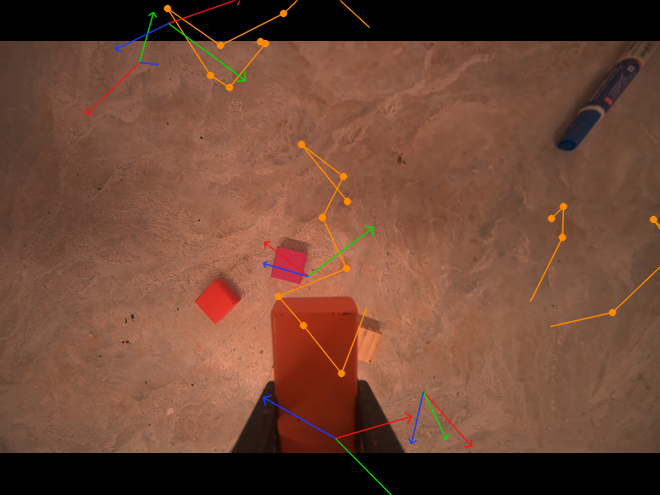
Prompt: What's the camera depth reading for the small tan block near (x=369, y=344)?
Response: roughly 231 millimeters

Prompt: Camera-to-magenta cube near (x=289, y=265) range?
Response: roughly 228 millimeters

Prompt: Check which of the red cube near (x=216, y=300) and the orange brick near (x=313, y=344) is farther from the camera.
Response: the red cube

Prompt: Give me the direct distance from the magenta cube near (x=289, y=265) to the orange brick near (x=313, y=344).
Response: roughly 153 millimeters

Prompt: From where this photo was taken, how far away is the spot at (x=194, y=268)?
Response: roughly 246 millimeters

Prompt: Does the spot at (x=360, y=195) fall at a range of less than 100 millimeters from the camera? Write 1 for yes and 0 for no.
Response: 0

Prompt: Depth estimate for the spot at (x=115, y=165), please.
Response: roughly 243 millimeters

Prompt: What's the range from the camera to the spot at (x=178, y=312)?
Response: roughly 247 millimeters

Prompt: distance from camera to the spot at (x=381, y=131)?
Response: roughly 238 millimeters

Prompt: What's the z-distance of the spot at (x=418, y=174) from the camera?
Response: roughly 239 millimeters

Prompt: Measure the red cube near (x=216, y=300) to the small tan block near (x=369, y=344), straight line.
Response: roughly 158 millimeters

